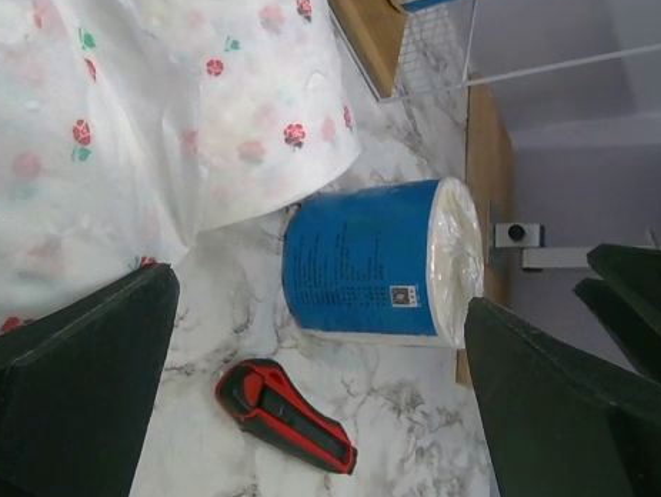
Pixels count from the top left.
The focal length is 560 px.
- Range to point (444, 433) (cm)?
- approximately 63.8 cm
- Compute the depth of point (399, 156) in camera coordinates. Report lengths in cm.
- approximately 55.6 cm
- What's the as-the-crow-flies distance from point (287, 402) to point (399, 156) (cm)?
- approximately 30.1 cm
